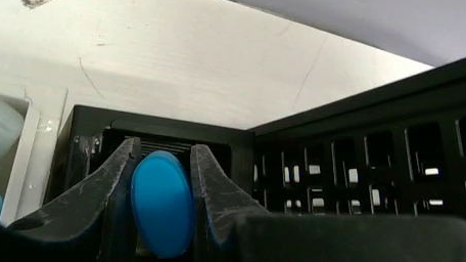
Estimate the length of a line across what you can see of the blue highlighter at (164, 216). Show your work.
Physical size ~ 3.0 cm
Edges: (155, 151), (170, 257)
Size in pixels = sqrt((170 - 155)**2 + (257 - 151)**2) = 107 px
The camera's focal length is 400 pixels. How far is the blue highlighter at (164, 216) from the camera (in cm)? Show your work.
Depth = focal length * physical size / size in pixels = 400 * 3.0 / 107 = 11.2 cm
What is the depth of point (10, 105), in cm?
20.1
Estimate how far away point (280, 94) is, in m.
0.413
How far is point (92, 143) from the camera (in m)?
0.205
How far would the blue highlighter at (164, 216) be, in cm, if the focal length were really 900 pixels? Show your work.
Depth = focal length * physical size / size in pixels = 900 * 3.0 / 107 = 25.2 cm
